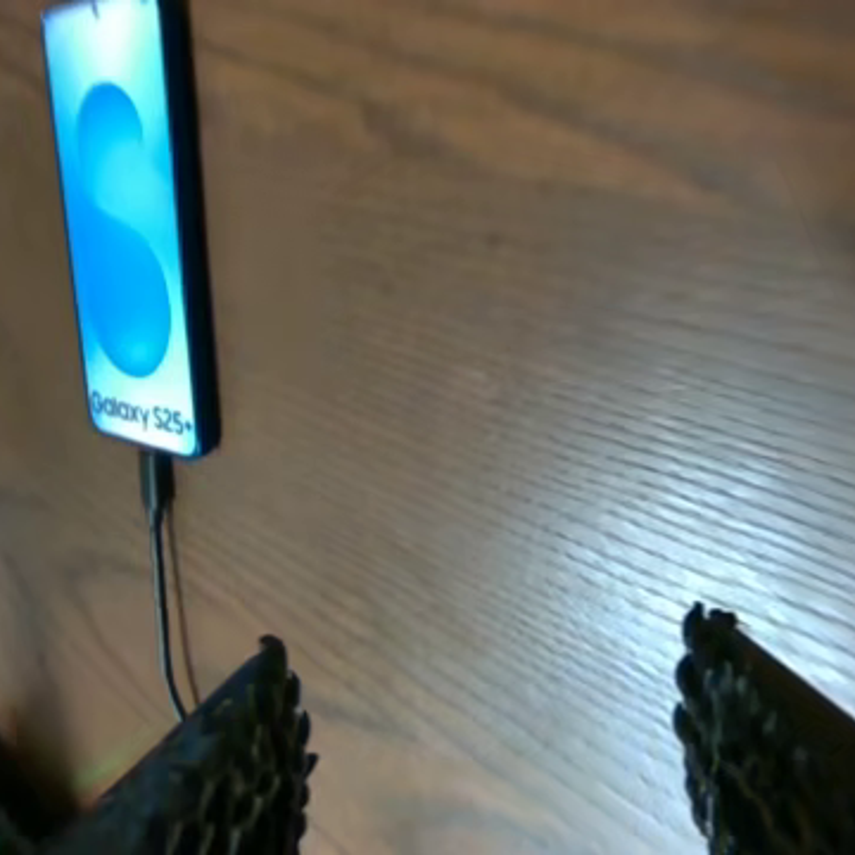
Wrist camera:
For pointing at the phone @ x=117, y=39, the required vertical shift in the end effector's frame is up.
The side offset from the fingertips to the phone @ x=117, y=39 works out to 12 cm left.
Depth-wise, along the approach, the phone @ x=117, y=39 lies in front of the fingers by 21 cm.
